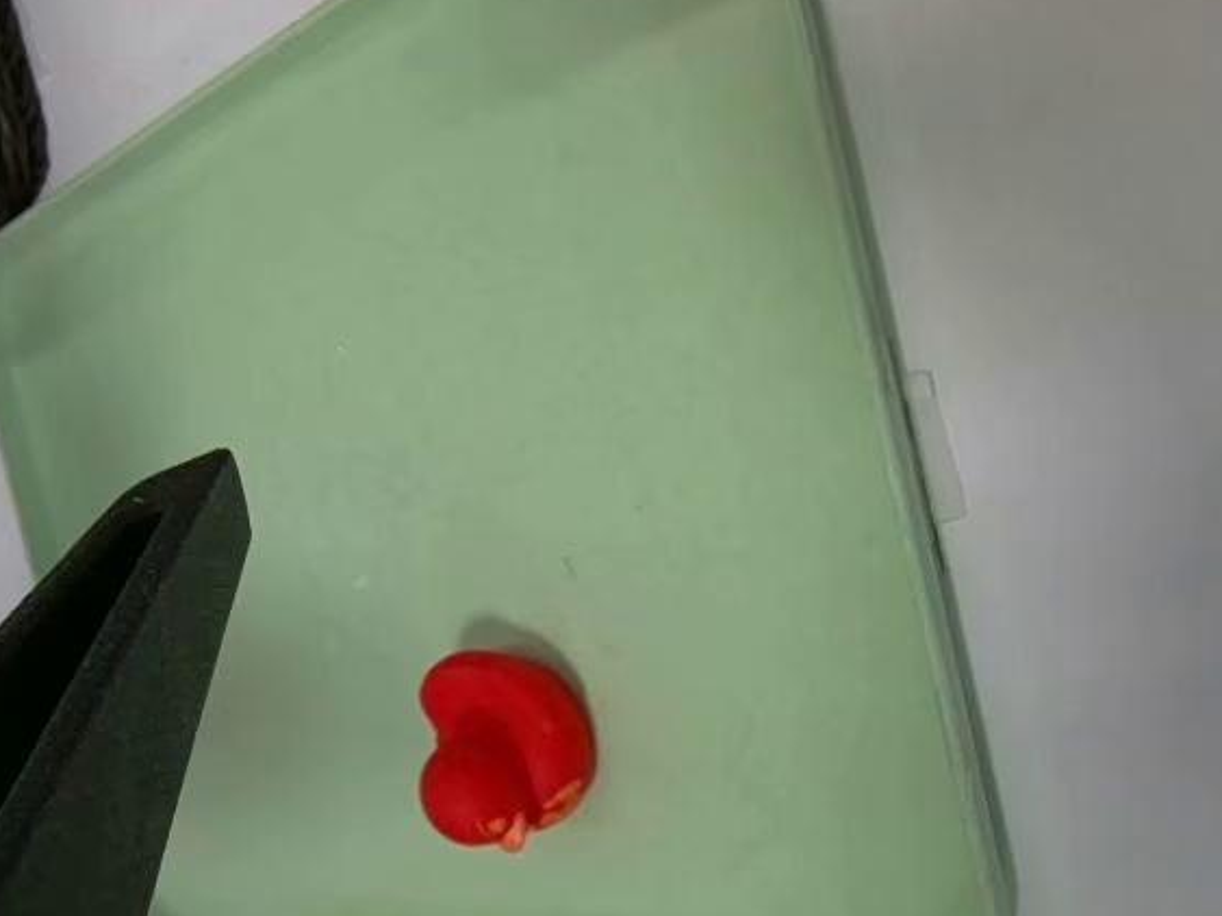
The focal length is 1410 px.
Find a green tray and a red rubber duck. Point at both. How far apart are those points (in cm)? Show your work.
Green tray: at (459, 268), depth ≈ 35.8 cm
Red rubber duck: at (506, 778), depth ≈ 34.1 cm
Difference across the image ≈ 12.8 cm
Depth difference = 35.8 - 34.1 = 1.7 cm
Distance = √(difference across the image² + depth difference²) = √(12.8² + 1.7²) = 12.9 cm
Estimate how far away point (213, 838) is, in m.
0.498
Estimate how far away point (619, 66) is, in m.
0.312
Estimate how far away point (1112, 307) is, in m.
0.252
